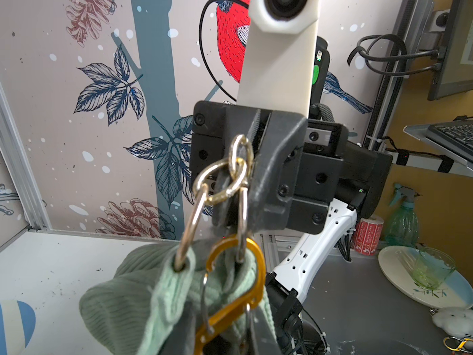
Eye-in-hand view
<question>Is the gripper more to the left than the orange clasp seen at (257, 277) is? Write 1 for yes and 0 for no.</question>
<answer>1</answer>
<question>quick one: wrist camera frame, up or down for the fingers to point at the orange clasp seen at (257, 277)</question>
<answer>Up</answer>
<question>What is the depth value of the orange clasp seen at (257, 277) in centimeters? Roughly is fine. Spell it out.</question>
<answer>Eight centimetres</answer>
